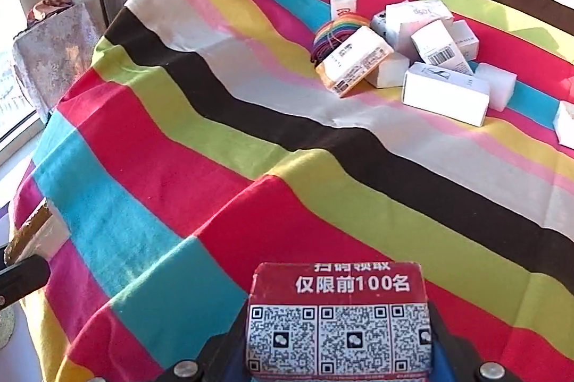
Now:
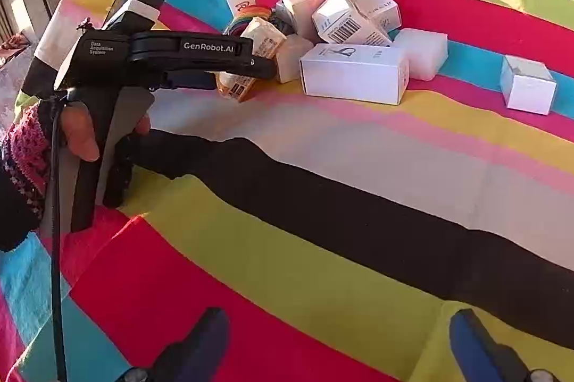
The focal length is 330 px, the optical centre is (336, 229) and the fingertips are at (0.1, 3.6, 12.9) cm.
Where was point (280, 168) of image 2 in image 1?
[395, 158]
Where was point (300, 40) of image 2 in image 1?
[397, 54]
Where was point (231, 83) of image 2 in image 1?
[339, 79]
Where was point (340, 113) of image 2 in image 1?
[435, 125]
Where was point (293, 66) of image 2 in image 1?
[393, 76]
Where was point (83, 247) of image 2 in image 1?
[185, 197]
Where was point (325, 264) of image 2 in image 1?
[442, 235]
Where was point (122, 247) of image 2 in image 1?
[254, 199]
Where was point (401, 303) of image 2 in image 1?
[502, 269]
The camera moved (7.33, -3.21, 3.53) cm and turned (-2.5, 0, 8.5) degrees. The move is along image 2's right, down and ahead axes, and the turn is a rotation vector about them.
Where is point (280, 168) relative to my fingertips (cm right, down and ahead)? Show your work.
Same point in image 1: (395, 158)
Lens distortion: small
With the camera's turn undone = (395, 158) rotated by (2.5, 0, -8.5) degrees = (383, 135)
Disparity in x = 383 − 280 = 103 px
Pixels from centre = 383 − 336 = 47 px
Depth = (focal length × move right − pixels from centre × move ahead) / disparity = (330 × 7.33 − 47 × 3.53) / 103 = (2418.9 − 165.91) / 103 = 2252.99 / 103 = 21.9 cm
Right of the camera = (x − centre x) × depth / focal length = (280 − 336) × 21.9 / 330 = -3.7 cm
Down from the camera = (y − centre y) × depth / focal length = (168 − 229) × 21.9 / 330 = -4.0 cm
From the fingertips = (right, down, depth) − fingertips = (-3.7, -4.0, 21.9) − (0.1, 3.6, 12.9) = (-3.8, -7.6, 9.0) cm
Between the fingers? no
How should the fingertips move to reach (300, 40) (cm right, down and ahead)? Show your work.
Same point in image 1: (397, 54)
Lens distortion: too large to triangulate
Depth ≈ 28.0 cm
Right of the camera ≈ -3.5 cm
Down from the camera ≈ -18.3 cm
From the fingertips = (right, down, depth) − fingertips = (-3.5, -18.3, 28.0) − (0.1, 3.6, 12.9) = (-3.6, -21.9, 15.1) cm
Between the fingers? no
